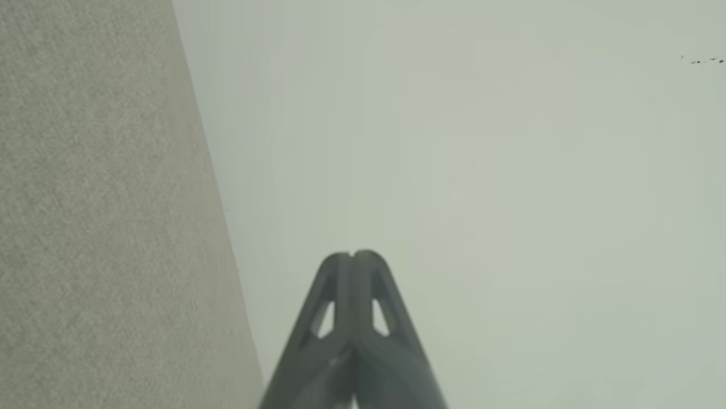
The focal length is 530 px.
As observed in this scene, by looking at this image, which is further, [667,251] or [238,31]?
[667,251]

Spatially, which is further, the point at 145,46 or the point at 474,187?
the point at 474,187

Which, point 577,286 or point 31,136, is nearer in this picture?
point 31,136

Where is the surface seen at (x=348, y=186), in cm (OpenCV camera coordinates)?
(-1.9, -2.3, 66.4)

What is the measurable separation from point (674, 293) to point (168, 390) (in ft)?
2.29

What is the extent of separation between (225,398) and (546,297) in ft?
1.64

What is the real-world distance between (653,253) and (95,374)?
69.1cm

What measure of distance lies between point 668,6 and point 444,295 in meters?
0.44

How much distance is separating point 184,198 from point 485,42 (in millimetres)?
369

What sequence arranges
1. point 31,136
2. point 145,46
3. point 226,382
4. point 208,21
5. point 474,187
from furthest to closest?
point 474,187
point 208,21
point 226,382
point 145,46
point 31,136

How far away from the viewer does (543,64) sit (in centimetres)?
57.9

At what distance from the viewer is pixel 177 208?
347 millimetres

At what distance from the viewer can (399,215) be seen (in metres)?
0.68

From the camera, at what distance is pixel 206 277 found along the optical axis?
1.287 feet

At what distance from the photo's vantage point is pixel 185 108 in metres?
0.38

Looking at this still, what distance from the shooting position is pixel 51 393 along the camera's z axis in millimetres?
210

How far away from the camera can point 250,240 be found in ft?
2.33

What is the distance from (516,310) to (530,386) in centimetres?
16.8

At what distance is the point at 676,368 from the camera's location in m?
0.80

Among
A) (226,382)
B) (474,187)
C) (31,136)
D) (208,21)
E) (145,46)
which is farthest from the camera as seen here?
(474,187)

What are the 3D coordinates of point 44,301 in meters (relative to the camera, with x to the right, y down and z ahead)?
(-0.128, 0.039, 0.209)

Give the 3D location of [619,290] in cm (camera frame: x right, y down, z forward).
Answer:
(36.4, 12.2, 73.2)

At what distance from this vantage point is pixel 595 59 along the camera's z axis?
22.57 inches
